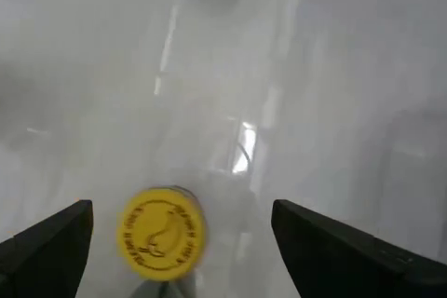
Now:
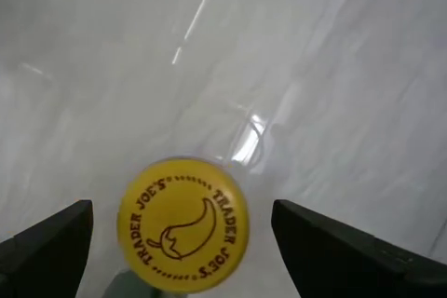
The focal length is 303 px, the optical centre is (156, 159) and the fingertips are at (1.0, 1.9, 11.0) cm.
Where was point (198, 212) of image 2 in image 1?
[167, 221]
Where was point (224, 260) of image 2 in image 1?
[191, 249]
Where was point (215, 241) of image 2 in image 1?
[182, 238]
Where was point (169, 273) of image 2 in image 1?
[157, 267]
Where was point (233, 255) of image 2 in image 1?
[196, 245]
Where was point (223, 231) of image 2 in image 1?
[185, 230]
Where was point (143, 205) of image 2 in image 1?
[131, 225]
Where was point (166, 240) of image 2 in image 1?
[151, 246]
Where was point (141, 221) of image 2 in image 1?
[131, 237]
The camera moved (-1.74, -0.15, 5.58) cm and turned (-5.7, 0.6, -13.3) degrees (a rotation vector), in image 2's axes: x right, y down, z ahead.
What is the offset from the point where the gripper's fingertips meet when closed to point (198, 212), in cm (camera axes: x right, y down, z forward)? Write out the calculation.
Match in image 1: (167, 221)
Lens distortion: small
With the camera's turn undone = (167, 221) rotated by (5.7, -0.6, 13.3) degrees = (153, 191)
Disparity in x = 153 − 198 = -45 px
Pixels from centre = 153 − 156 = -3 px
Depth = (focal length × move right − pixels from centre × move ahead) ÷ disparity = (303 × (-1.74) − (-3) × 5.58) ÷ (-45) = (-527.22 − (-16.74)) ÷ (-45) = -510.48 ÷ (-45) = 11.3 cm
Right of the camera = (x − centre x) × depth ÷ focal length = (198 − 156) × 11.3 ÷ 303 = 1.6 cm
Down from the camera = (y − centre y) × depth ÷ focal length = (212 − 159) × 11.3 ÷ 303 = 2.0 cm
From the fingertips = (right, down, depth) − fingertips = (1.6, 2.0, 11.3) − (1.0, 1.9, 11.0) = (0.6, 0.1, 0.3) cm
If I closed now, would that point be between the fingertips? yes
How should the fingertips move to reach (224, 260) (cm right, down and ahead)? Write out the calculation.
Match in image 1: (191, 249)
Lens distortion: small
With the camera's turn undone = (191, 249) rotated by (5.7, -0.6, 13.3) degrees = (169, 222)
Disparity in x = 169 − 224 = -55 px
Pixels from centre = 169 − 156 = 13 px
Depth = (focal length × move right − pixels from centre × move ahead) ÷ disparity = (303 × (-1.74) − 13 × 5.58) ÷ (-55) = (-527.22 − 72.54) ÷ (-55) = -599.76 ÷ (-55) = 10.9 cm
Right of the camera = (x − centre x) × depth ÷ focal length = (224 − 156) × 10.9 ÷ 303 = 2.4 cm
Down from the camera = (y − centre y) × depth ÷ focal length = (260 − 159) × 10.9 ÷ 303 = 3.6 cm
From the fingertips = (right, down, depth) − fingertips = (2.4, 3.6, 10.9) − (1.0, 1.9, 11.0) = (1.4, 1.7, -0.1) cm
If I closed now, would that point be between the fingertips? maybe
